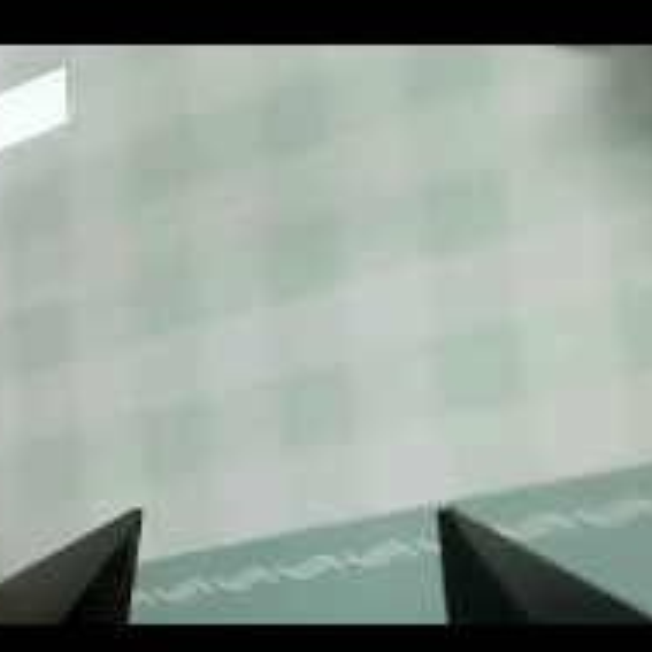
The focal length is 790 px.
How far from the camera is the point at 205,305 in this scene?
0.41m

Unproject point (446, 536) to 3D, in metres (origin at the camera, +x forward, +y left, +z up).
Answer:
(0.185, -0.028, -0.050)

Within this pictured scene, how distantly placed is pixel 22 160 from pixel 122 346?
0.443 feet

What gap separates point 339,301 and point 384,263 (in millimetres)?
28

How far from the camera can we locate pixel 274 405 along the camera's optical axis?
390mm

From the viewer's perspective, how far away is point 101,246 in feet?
1.43

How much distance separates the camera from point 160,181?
43.0 centimetres

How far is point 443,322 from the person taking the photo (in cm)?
37.0

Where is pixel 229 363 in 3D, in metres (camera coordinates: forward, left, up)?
(0.401, 0.049, -0.019)

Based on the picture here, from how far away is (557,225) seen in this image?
1.188 ft

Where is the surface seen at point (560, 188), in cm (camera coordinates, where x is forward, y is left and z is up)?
(36.4, -10.4, 6.1)

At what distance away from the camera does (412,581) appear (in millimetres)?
357

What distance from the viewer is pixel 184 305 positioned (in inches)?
16.28

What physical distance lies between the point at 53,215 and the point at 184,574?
215 mm

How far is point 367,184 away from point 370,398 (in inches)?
4.11

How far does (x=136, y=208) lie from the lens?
0.43 metres

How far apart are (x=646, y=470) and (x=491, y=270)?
10.9 centimetres

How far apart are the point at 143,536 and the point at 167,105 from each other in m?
0.23
